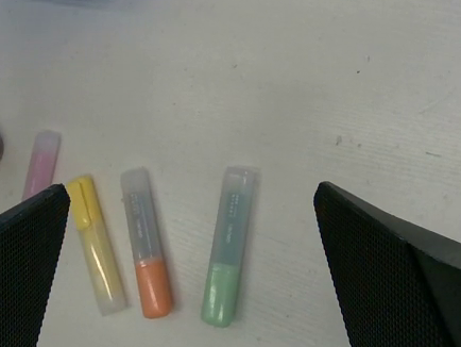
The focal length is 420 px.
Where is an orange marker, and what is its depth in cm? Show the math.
Pixel: (148, 255)
Opposite edges: (133, 169), (159, 316)
Apparent size = sqrt((159 - 133)^2 + (316 - 169)^2) = 149 px
Actual size: about 11.8 cm
Distance from the camera = focal length * actual size / apparent size = 420 * 11.8 / 149 = 33.3 cm
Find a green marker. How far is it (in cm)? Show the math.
Pixel: (219, 309)
Opposite edges: (216, 326), (240, 167)
Apparent size = sqrt((240 - 216)^2 + (326 - 167)^2) = 161 px
Actual size: about 11.9 cm
Distance from the camera = focal length * actual size / apparent size = 420 * 11.9 / 161 = 31.0 cm
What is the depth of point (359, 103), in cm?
31.0
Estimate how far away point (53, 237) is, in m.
0.133
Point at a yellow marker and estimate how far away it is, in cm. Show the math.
Pixel: (86, 211)
Opposite edges: (77, 179), (115, 312)
Apparent size = sqrt((115 - 77)^2 + (312 - 179)^2) = 138 px
Actual size: about 11.6 cm
Distance from the camera = focal length * actual size / apparent size = 420 * 11.6 / 138 = 35.3 cm
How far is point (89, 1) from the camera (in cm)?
40.6
